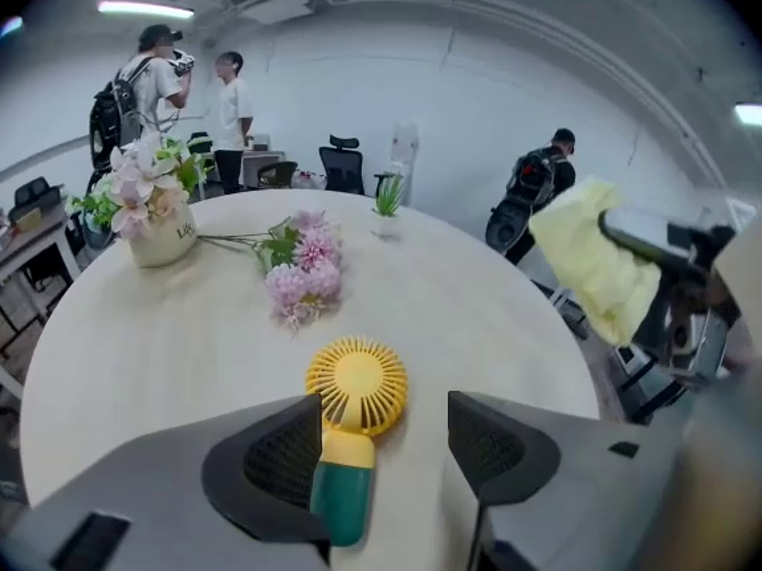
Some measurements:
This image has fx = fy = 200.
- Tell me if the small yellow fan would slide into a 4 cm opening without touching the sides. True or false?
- false
